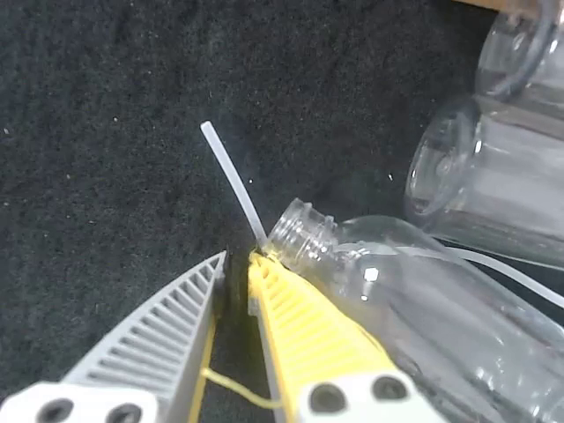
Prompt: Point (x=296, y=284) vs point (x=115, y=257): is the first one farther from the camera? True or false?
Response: false

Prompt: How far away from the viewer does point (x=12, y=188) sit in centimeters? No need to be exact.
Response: 13 cm

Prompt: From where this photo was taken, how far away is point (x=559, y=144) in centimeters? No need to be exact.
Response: 11 cm

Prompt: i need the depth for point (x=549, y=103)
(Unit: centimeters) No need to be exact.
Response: 12 cm

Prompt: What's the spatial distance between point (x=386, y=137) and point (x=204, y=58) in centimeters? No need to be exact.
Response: 7 cm

